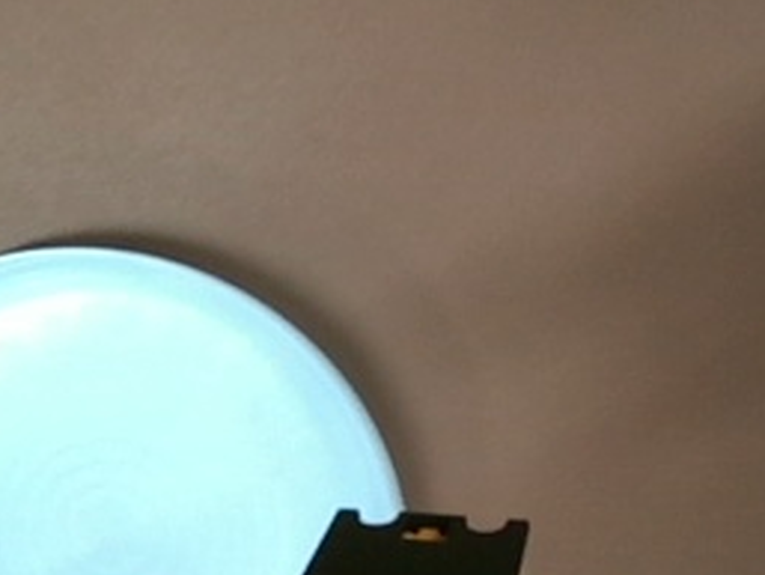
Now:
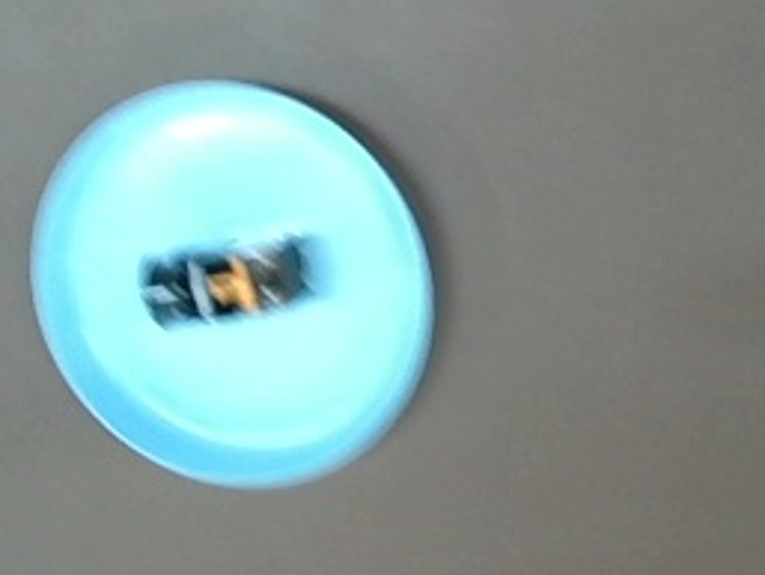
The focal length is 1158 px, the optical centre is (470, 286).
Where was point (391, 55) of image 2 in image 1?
[192, 132]
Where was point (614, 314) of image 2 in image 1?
[643, 362]
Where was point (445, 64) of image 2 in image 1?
[272, 114]
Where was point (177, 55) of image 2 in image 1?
out of view
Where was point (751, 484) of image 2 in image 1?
out of view
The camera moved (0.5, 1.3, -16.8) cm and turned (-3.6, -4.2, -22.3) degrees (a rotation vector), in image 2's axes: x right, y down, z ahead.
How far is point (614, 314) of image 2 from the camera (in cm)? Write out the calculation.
Match in image 1: (643, 362)
Lens distortion: small
Corrected for the turn = (643, 362) rotated by (3.6, 4.2, 22.3) degrees = (700, 368)
Parallax in x = 700 − 614 = 86 px
Pixels from centre = 700 − 470 = 230 px
Depth = (focal length × move right − pixels from centre × move ahead) ÷ parallax = (1158 × 0.5 − 230 × (-16.8)) ÷ 86 = (579 − (-3864)) ÷ 86 = 4443 ÷ 86 = 51.7 cm
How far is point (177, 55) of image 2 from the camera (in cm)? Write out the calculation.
Match in image 1: out of view, so can't triangulate
Depth ≈ 52.2 cm
